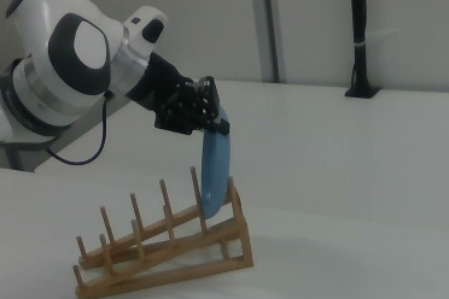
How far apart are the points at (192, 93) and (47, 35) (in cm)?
23.9
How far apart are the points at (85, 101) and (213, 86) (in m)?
0.224
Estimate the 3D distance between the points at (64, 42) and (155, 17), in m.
0.160
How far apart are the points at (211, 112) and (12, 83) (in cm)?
29.8
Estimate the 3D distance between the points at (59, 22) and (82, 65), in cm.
7.2
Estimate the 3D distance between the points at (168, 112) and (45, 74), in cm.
24.2
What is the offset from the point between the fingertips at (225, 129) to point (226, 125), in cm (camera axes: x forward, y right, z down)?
-2.0, 0.3, -0.2
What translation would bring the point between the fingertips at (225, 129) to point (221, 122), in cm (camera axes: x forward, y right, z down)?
-2.7, -0.4, -0.7
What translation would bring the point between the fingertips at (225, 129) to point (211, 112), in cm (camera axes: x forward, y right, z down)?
-5.4, -1.8, -1.7
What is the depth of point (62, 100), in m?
0.902
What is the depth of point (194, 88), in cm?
106.4
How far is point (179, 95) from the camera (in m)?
1.070
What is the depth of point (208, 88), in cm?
105.4
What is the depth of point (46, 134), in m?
0.956
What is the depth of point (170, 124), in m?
1.128
